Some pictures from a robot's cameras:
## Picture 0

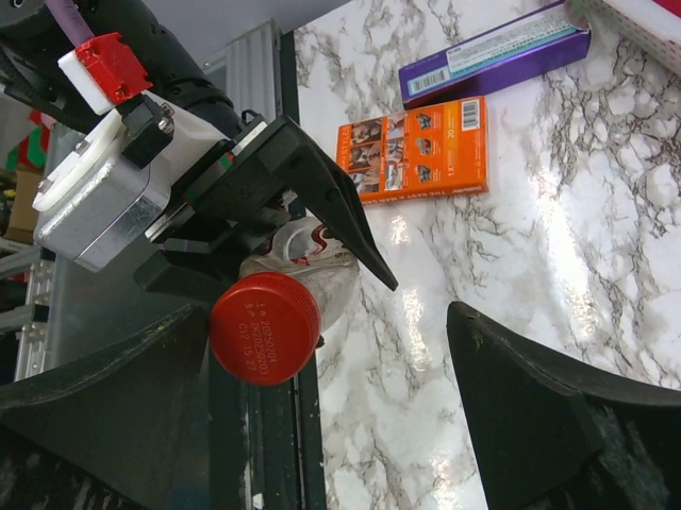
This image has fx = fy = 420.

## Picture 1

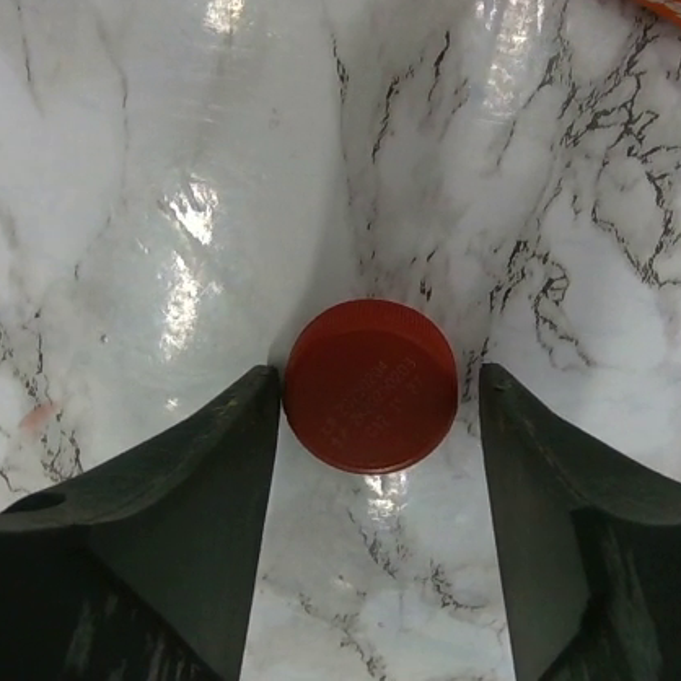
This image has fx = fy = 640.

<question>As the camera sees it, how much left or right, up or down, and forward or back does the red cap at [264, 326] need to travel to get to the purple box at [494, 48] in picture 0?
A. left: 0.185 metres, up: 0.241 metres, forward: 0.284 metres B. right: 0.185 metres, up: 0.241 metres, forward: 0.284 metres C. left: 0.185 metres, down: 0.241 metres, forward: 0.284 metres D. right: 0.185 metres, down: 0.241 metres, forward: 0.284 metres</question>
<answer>B</answer>
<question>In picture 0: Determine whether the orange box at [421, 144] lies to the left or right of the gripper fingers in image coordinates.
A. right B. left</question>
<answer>A</answer>
